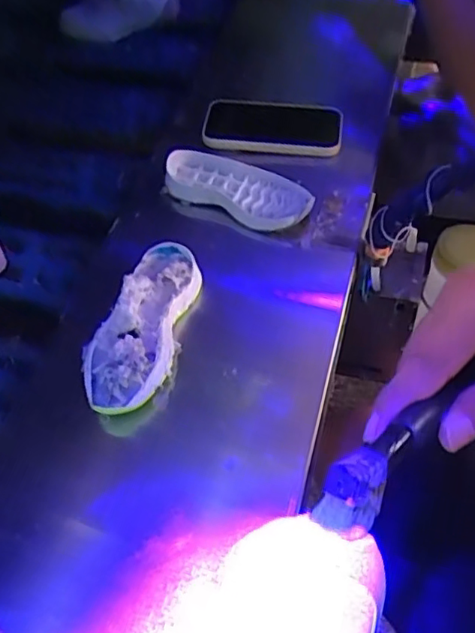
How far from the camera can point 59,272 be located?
0.643m

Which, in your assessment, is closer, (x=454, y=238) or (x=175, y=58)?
(x=454, y=238)

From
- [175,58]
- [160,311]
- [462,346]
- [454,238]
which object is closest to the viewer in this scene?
[462,346]

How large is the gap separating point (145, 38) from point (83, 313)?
22.11 inches

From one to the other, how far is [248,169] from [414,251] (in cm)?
20.1

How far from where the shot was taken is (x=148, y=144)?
2.566ft

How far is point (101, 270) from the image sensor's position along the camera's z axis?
654mm

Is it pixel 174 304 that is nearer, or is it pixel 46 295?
pixel 174 304

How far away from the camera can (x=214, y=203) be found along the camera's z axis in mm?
628

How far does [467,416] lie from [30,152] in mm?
691

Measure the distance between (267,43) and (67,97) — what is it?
502 mm

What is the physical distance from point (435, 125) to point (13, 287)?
2.077ft

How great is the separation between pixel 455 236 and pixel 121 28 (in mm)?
687

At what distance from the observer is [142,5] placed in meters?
0.965

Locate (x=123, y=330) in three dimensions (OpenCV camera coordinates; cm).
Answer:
(-9.5, 1.2, 50.3)

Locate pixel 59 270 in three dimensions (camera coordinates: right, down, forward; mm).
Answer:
(-188, -48, 645)

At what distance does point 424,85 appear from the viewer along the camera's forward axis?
3.383 ft

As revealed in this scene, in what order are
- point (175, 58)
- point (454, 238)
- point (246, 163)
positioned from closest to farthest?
point (454, 238) < point (246, 163) < point (175, 58)

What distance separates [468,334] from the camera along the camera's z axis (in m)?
0.270

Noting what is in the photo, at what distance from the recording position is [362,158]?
94.7 centimetres

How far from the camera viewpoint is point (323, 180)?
671 millimetres

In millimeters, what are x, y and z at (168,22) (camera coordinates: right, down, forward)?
(-108, -464, 992)

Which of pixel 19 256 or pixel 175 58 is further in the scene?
pixel 175 58
